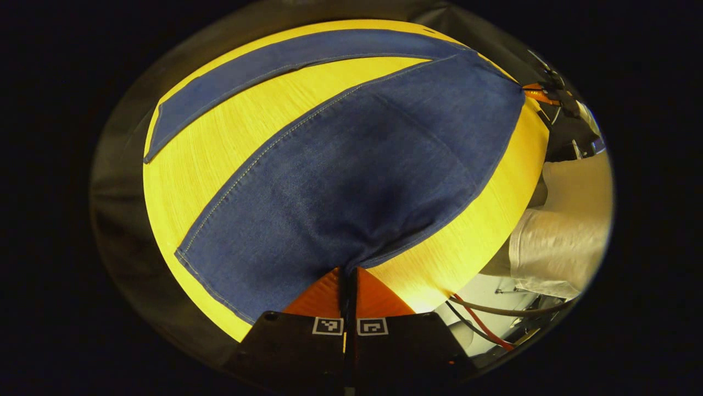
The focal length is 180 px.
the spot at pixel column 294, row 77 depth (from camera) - 17.6 centimetres
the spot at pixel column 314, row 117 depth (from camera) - 16.3 centimetres
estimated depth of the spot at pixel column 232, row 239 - 14.0 centimetres
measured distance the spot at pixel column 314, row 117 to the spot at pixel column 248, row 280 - 19.9 centimetres
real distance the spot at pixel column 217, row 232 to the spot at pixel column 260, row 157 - 9.9 centimetres
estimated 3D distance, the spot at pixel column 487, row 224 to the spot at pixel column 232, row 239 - 27.9 centimetres
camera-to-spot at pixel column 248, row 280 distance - 13.5 centimetres
